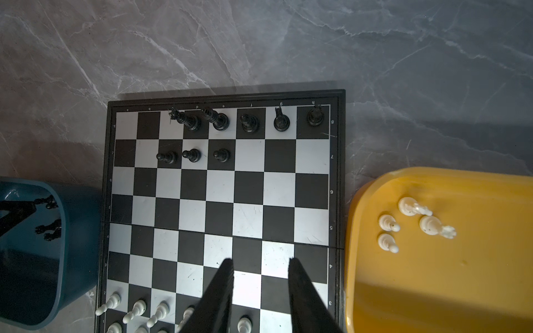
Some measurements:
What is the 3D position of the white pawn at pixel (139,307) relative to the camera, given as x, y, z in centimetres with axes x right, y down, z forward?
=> (-15.1, 17.1, 23.4)
